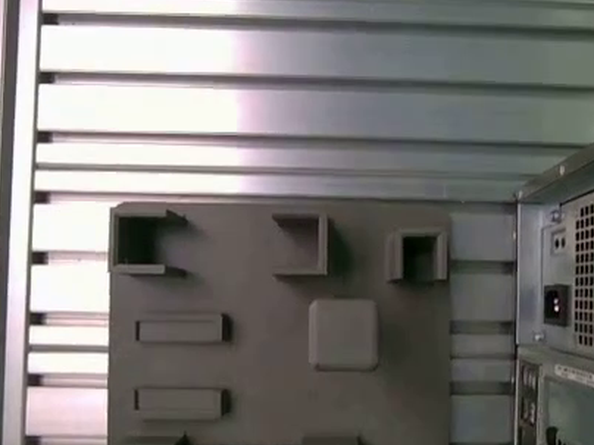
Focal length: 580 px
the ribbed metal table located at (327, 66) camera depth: 0.40 m
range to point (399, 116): 0.39 m
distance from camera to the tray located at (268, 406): 0.36 m
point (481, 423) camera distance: 0.36 m
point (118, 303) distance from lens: 0.38 m
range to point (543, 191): 0.33 m
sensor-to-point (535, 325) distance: 0.35 m
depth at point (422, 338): 0.36 m
